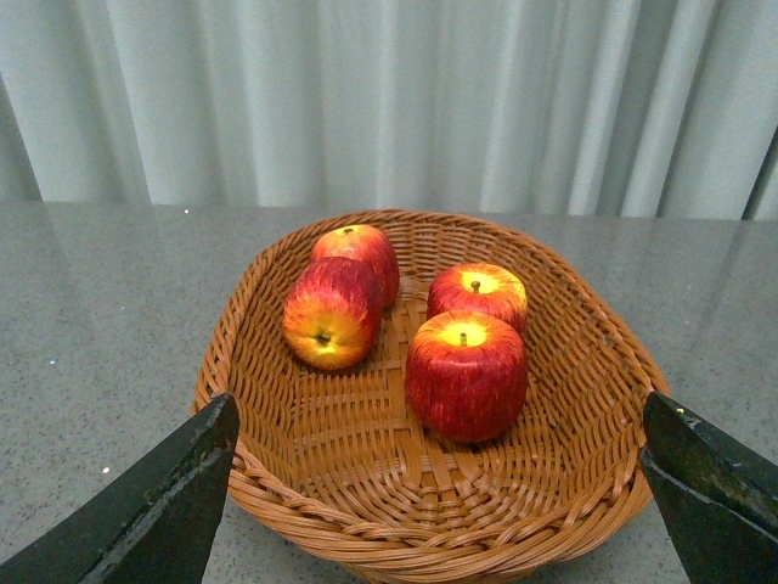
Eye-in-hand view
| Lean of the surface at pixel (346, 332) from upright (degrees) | 1° |
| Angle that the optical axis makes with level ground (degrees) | 28° |
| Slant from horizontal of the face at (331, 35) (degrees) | 87° |
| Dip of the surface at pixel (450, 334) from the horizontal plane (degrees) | 10° |
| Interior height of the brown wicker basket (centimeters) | 5.6 cm |
